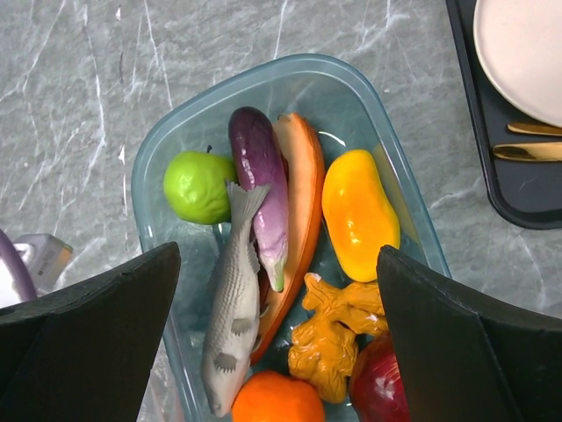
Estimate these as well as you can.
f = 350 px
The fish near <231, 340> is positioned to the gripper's left.
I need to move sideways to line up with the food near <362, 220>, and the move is 6.9 cm to the right.
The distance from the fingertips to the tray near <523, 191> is 26.9 cm.
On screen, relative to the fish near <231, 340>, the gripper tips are higher.
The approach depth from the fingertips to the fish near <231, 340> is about 2.3 cm.
